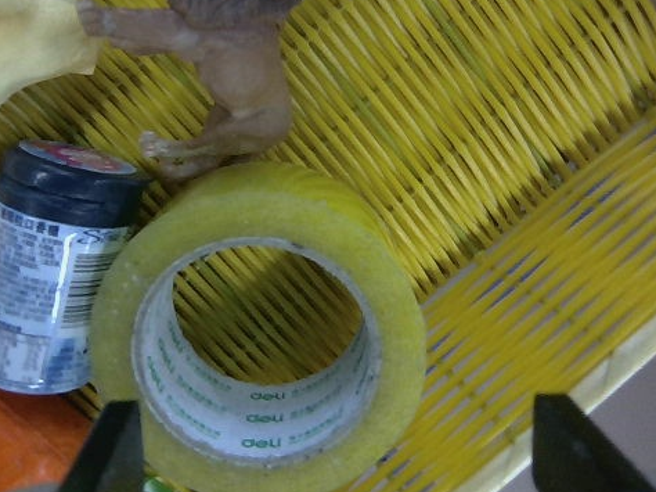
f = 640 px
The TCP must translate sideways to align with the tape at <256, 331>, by 24 mm to the left.
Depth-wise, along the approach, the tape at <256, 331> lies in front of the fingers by 102 mm.
